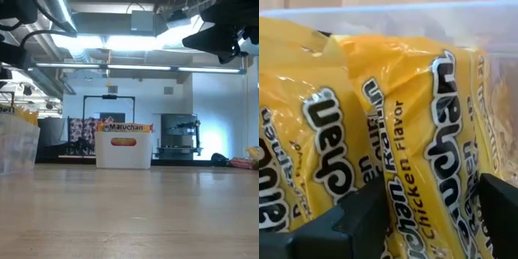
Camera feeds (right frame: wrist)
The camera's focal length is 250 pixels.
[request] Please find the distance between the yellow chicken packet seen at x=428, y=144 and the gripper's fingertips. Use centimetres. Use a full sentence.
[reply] From the end effector fingertips to the yellow chicken packet seen at x=428, y=144 it is 3.5 centimetres.
